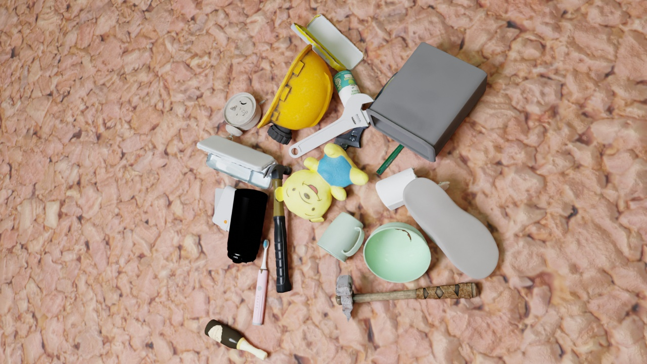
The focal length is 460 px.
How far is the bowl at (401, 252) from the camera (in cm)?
107.3
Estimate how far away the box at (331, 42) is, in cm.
127.4
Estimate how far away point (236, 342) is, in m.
1.185
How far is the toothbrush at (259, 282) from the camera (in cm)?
122.5
